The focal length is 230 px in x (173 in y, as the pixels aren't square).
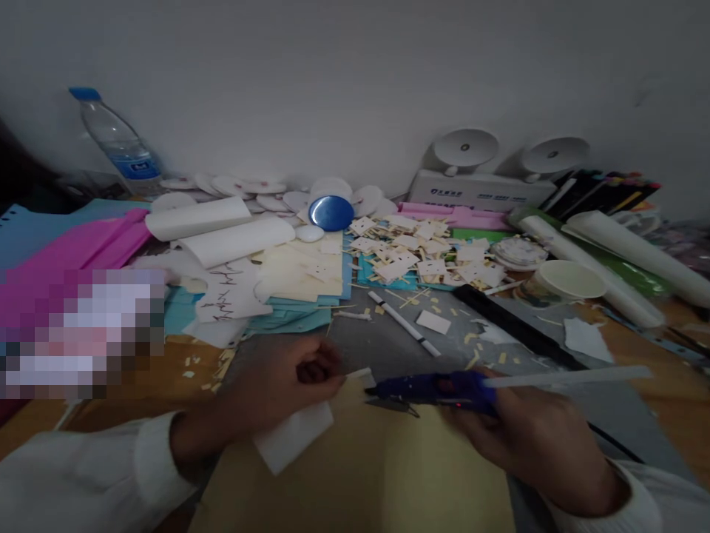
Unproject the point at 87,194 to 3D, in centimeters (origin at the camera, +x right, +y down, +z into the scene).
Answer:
(-55.1, -19.6, 44.6)

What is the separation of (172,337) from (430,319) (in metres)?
0.323

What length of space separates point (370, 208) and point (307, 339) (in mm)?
316

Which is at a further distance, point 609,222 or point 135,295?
point 609,222

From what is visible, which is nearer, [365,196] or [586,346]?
[586,346]

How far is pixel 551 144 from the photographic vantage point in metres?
0.368

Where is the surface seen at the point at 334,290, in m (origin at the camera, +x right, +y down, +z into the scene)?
(-0.029, 0.044, 0.326)

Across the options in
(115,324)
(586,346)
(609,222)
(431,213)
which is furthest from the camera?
(431,213)

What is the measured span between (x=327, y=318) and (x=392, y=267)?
0.138 metres

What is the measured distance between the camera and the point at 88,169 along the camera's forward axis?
45.1 cm

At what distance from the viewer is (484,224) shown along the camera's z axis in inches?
18.59

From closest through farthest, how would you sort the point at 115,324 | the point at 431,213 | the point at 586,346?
1. the point at 115,324
2. the point at 586,346
3. the point at 431,213

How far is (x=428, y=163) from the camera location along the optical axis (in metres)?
0.414

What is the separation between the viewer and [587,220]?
1.174 feet

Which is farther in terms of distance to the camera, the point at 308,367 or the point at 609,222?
the point at 609,222

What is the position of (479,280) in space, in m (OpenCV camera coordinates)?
(0.189, 0.029, 0.373)

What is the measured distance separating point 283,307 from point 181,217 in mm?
256

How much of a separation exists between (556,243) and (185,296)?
561mm

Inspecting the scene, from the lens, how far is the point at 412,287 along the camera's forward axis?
0.356 metres

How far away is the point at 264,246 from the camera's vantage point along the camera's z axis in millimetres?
370

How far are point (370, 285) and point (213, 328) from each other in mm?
219

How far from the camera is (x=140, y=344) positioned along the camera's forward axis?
0.268m

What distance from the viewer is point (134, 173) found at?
39.7cm
